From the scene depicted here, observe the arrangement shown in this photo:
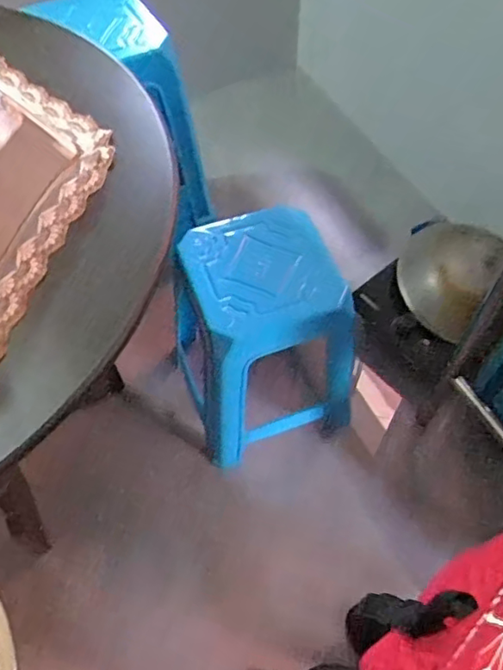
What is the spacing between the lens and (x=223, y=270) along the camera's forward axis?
1074 millimetres

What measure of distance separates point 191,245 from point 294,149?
546mm

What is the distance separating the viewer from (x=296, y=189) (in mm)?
1695

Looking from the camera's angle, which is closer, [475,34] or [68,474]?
[475,34]

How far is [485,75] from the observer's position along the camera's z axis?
103.8 centimetres

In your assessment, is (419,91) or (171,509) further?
(171,509)

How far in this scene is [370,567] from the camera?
126.6 cm

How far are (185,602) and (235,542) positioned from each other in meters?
0.157

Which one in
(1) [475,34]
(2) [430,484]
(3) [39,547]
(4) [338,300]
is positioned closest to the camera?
(1) [475,34]

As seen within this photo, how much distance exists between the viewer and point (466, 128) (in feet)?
4.030

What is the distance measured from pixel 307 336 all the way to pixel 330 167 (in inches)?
27.25

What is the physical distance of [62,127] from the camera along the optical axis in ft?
2.692

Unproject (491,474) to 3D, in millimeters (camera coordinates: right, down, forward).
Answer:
(524, 304, 1260)

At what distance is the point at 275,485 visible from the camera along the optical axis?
1.315m

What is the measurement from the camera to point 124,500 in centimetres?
125.3

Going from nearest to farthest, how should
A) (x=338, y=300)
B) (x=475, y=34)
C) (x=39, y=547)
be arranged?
(x=475, y=34)
(x=338, y=300)
(x=39, y=547)

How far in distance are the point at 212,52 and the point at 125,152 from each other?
0.974 ft

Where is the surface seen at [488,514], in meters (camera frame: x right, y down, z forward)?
(0.517, 0.391, 1.259)

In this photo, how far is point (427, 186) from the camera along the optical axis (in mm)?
1508

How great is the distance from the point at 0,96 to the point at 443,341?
3.789 ft

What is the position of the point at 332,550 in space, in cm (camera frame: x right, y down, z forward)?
(18.0, 47.7, 128.6)

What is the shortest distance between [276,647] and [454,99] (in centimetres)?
114.8
